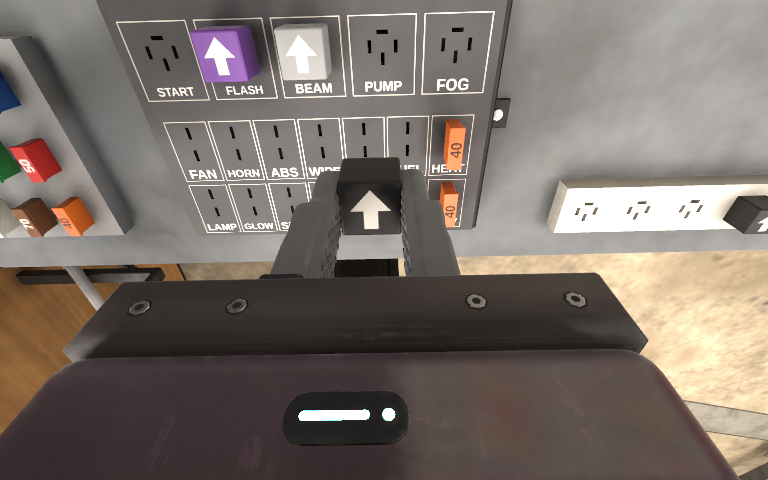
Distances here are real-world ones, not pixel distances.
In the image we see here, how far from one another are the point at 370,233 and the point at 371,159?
0.03 m

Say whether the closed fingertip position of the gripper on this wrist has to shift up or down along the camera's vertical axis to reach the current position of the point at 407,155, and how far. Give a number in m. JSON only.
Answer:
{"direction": "up", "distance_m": 0.041}

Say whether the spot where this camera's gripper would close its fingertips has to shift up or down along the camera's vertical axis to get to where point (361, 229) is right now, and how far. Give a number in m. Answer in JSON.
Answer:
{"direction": "down", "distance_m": 0.019}

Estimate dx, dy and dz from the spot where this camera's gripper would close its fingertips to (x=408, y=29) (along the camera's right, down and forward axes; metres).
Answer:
(0.021, -0.106, 0.051)

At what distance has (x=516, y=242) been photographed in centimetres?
37.5

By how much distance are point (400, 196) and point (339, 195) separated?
0.03 m

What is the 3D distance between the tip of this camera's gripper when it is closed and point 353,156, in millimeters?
109

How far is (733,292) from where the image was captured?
1630 millimetres

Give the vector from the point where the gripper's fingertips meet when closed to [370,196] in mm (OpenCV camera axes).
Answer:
(0, 6, -19)

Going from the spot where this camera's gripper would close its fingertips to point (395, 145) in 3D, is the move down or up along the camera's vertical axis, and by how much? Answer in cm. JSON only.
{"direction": "up", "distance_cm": 4.7}

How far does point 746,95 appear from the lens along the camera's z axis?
0.28 metres

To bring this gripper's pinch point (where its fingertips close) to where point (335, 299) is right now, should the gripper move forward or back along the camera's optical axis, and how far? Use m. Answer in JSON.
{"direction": "back", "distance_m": 0.089}

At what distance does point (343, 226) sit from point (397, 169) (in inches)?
1.35

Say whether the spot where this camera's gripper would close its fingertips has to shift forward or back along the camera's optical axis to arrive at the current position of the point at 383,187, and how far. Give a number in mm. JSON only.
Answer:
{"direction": "back", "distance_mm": 21}

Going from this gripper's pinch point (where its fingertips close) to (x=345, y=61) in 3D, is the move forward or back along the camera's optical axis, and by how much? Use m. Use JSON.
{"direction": "forward", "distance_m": 0.061}

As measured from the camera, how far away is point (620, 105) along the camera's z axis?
28.9 cm

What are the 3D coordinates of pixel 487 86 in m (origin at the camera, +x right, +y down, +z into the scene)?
(0.070, -0.104, 0.233)

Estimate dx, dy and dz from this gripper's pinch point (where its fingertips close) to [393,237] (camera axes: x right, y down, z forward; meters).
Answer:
(0.016, 0.021, 0.208)

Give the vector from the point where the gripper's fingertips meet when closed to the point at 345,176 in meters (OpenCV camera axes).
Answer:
(-0.010, -0.002, -0.018)

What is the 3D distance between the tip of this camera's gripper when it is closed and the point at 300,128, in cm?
11.7
